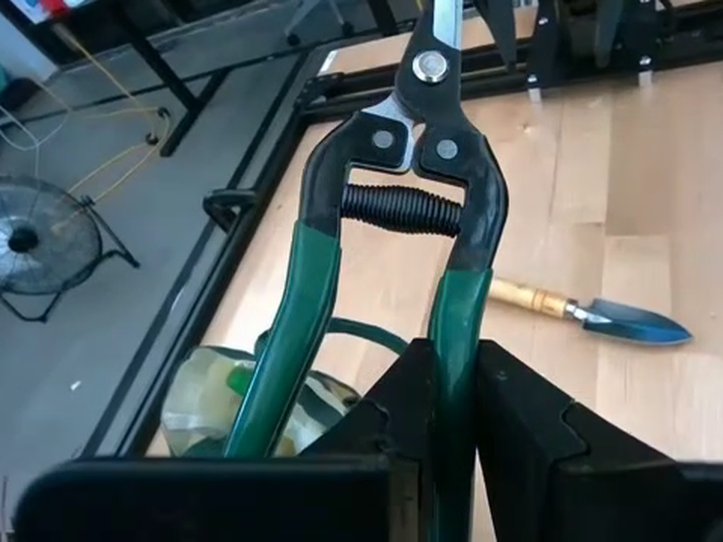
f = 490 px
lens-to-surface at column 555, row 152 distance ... 45.9 cm.
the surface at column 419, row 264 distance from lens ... 45.3 cm.
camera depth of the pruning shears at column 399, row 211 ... 11.0 cm.
